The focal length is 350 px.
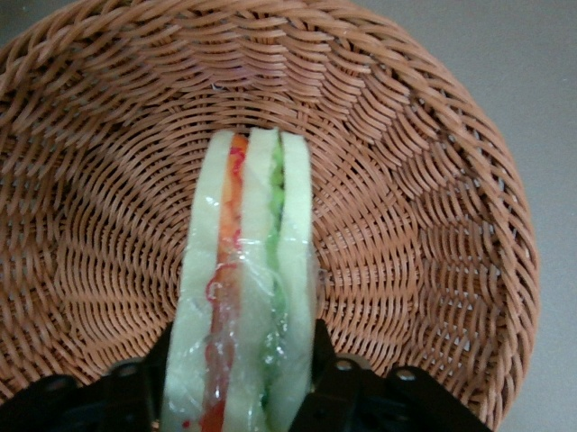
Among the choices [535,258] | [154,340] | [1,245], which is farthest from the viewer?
[154,340]

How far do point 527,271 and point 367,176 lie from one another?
0.286 feet

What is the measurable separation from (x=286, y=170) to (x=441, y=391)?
92 millimetres

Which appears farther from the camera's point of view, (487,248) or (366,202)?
(366,202)

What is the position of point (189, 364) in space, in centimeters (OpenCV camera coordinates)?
(-3.2, 4.6, 11.2)

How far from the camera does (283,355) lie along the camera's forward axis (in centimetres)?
12.0

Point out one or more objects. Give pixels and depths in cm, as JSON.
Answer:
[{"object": "sandwich", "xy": [248, 261], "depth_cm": 12.3}, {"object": "reddish-brown wicker basket", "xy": [433, 180], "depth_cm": 17.4}]

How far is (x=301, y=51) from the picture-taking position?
15.8cm

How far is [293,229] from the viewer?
0.434ft

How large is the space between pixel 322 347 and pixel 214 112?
133mm

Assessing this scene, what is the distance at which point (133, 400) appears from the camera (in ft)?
0.302

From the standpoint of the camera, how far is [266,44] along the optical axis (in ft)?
0.524

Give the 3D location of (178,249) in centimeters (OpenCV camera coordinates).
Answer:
(-6.7, 1.7, 20.7)

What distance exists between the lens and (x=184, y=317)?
0.384 feet

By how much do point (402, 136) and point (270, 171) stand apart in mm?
73

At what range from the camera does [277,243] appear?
129 mm

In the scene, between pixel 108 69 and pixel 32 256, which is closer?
pixel 108 69

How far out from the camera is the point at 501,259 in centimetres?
15.5
